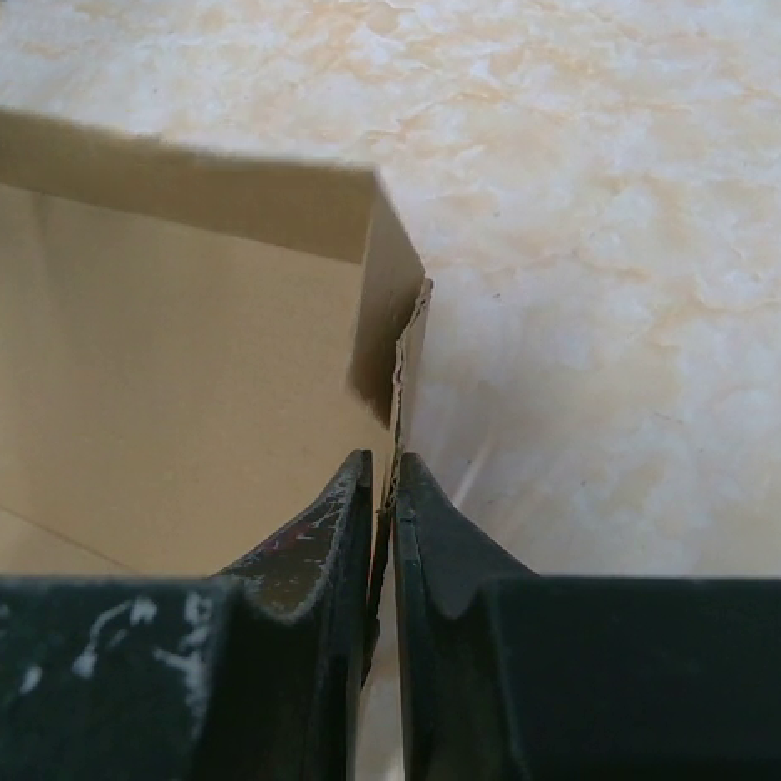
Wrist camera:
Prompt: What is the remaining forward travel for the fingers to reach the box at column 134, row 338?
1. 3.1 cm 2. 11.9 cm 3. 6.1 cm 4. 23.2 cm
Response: 2.

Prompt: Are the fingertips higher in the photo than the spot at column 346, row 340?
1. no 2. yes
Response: 1.

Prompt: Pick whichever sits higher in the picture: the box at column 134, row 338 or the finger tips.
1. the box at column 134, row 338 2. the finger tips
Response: 1.

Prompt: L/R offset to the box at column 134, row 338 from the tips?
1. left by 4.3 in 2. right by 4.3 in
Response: 1.

